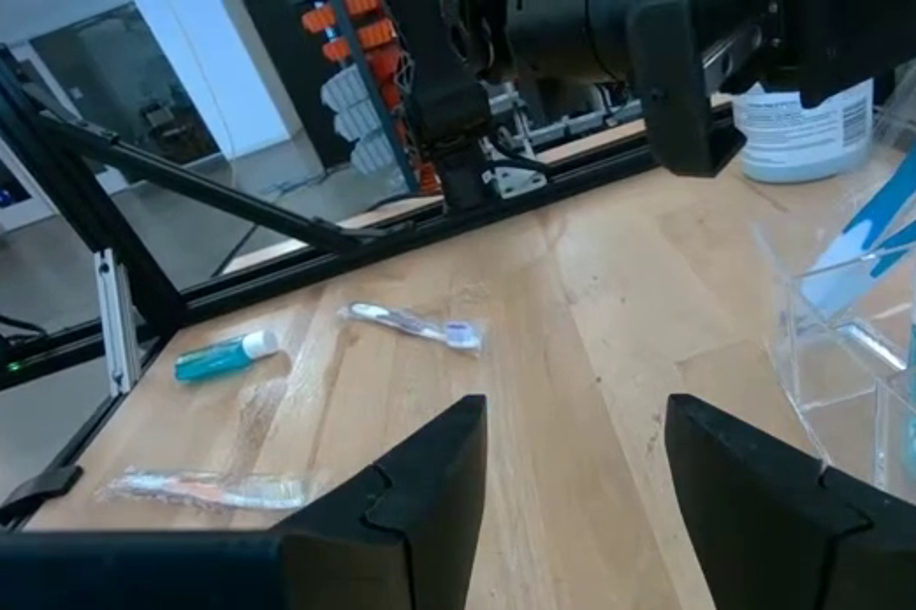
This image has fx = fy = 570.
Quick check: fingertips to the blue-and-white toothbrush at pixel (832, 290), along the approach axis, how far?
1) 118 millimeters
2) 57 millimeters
1) 118 millimeters
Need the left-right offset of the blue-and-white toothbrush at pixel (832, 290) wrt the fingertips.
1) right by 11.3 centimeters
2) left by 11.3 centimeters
1) right by 11.3 centimeters
